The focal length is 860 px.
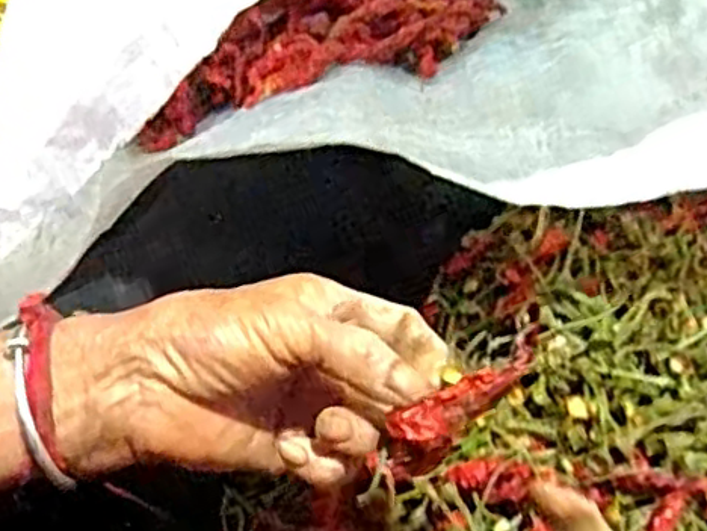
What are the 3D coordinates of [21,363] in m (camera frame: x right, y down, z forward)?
(-0.115, 0.034, 0.292)

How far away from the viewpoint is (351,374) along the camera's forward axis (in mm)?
289

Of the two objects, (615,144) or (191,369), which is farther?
(615,144)

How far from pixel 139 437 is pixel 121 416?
0.010m

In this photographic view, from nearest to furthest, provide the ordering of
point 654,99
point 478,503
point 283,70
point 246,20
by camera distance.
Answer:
1. point 478,503
2. point 654,99
3. point 283,70
4. point 246,20

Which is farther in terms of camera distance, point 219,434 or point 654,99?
point 654,99

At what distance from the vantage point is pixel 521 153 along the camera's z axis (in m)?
0.424

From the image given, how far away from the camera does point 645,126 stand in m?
0.433

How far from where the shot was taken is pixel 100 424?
0.291m

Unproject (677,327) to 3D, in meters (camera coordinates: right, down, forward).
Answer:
(0.157, 0.030, 0.429)

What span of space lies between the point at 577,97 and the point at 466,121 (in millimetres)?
64

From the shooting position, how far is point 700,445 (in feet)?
1.284

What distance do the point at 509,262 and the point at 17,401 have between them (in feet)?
0.903

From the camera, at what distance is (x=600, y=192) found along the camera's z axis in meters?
0.398

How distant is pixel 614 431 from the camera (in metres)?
0.406

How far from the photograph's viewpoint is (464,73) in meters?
0.521

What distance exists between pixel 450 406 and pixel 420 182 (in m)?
0.214

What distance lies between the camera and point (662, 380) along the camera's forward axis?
414 millimetres

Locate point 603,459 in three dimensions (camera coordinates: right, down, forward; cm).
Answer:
(11.2, 8.7, 39.4)

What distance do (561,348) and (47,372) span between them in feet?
0.835

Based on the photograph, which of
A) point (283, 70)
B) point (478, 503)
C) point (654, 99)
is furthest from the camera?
point (283, 70)

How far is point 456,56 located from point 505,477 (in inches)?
10.51

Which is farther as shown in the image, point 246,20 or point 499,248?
point 246,20
